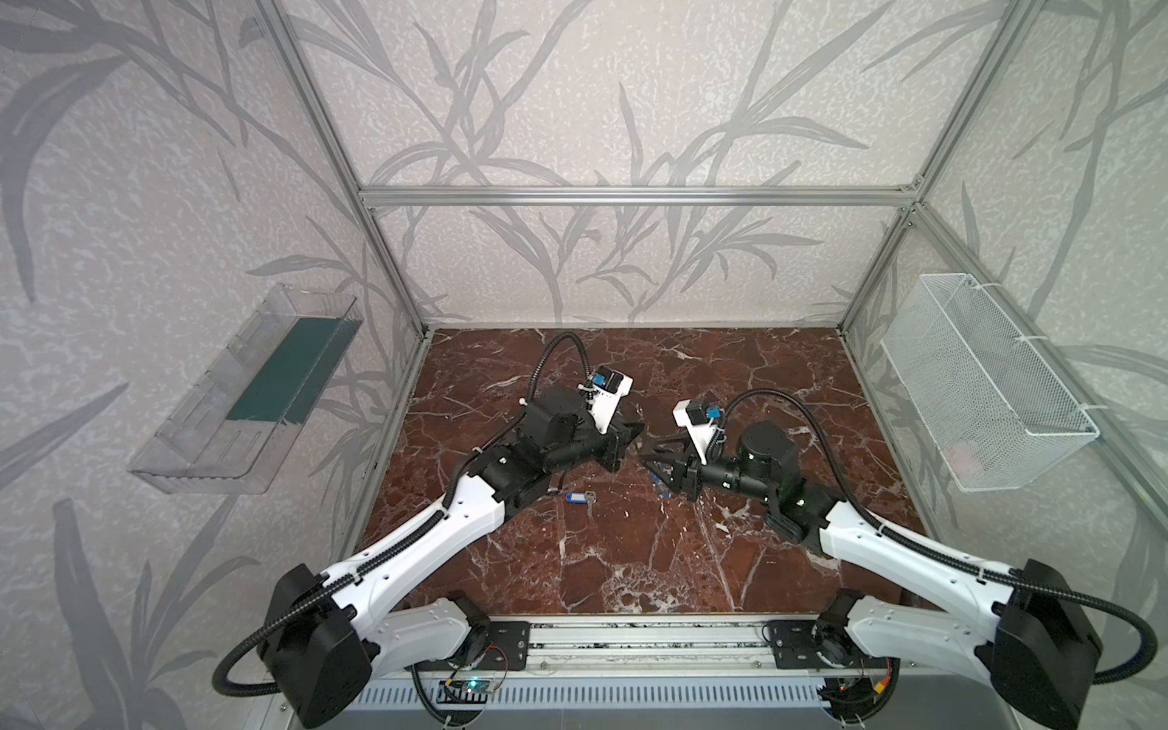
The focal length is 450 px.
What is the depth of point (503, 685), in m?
0.72
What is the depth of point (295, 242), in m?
0.81
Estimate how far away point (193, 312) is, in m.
0.61
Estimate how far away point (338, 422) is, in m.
0.93
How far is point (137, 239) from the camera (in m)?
0.54
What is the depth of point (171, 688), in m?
0.58
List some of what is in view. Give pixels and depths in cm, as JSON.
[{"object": "aluminium frame crossbar", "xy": [882, 197], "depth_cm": 97.3}]
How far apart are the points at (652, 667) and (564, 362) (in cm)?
68.8
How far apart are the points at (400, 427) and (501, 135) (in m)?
0.68
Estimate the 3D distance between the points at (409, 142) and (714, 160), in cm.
62.4
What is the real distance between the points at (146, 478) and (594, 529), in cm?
65.4
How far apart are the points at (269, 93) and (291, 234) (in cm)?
22.7
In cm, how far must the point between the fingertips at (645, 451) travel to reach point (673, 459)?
7.5
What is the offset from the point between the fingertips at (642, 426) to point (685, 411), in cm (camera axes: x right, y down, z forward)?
5.6, -3.5, -9.7
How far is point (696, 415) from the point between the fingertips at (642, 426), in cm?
13.0
